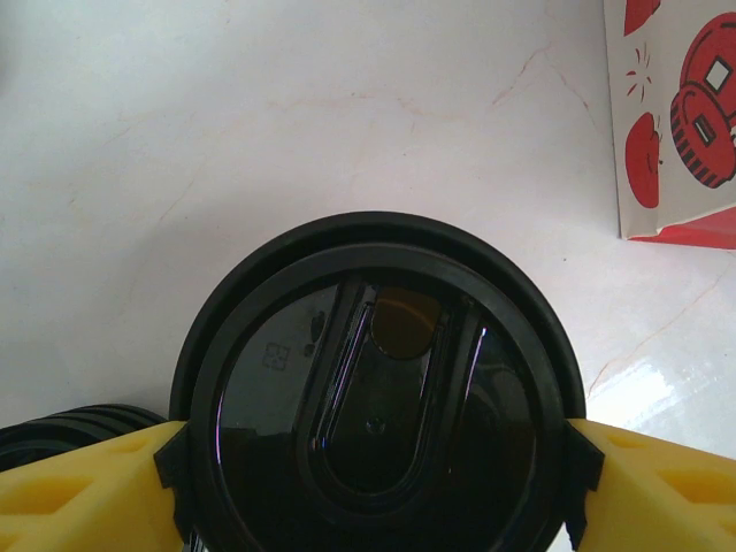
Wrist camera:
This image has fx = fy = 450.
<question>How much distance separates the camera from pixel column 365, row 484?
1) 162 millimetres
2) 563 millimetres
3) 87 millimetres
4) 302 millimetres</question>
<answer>3)</answer>
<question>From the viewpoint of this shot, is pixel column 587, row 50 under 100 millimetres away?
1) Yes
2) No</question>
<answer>2)</answer>
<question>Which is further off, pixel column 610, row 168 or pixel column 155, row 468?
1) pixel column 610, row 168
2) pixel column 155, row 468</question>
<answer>1)</answer>
